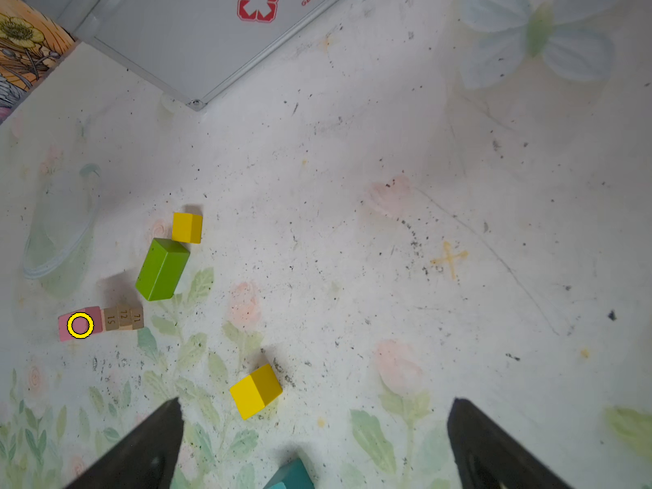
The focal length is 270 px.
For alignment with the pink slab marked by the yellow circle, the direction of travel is left.
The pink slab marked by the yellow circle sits 31 cm from the camera.
